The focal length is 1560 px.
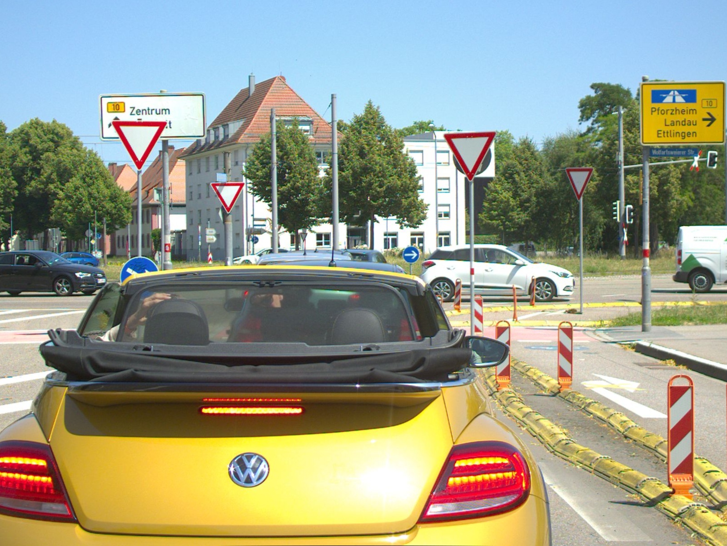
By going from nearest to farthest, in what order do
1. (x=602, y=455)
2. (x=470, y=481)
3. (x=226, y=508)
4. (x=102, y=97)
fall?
1. (x=226, y=508)
2. (x=470, y=481)
3. (x=602, y=455)
4. (x=102, y=97)

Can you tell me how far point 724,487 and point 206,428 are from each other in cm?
591

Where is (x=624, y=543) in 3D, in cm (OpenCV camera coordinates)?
(137, 141, 822)

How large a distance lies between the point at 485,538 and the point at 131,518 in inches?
37.8

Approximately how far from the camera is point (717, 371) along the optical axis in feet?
63.9

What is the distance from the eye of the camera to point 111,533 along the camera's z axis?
4.18 metres

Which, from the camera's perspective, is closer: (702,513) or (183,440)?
(183,440)

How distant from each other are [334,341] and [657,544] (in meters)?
3.34

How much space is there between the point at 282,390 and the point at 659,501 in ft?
16.9

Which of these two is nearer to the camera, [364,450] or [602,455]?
[364,450]

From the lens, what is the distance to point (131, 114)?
27086 millimetres

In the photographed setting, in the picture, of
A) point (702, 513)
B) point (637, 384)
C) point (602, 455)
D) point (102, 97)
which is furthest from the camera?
point (102, 97)

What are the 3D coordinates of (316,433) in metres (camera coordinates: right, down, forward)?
(-0.13, 0.45, 4.38)

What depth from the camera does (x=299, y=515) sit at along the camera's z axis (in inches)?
164

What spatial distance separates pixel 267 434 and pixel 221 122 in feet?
75.4

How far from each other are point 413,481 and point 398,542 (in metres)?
0.20

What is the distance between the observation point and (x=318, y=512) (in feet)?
13.7

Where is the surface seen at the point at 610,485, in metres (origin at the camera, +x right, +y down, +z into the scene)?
(1.63, 1.39, 10.28)

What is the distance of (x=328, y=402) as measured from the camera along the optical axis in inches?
181

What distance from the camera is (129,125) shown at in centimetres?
2720

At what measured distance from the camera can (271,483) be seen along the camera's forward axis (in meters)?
4.39

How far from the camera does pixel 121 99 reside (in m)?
27.1
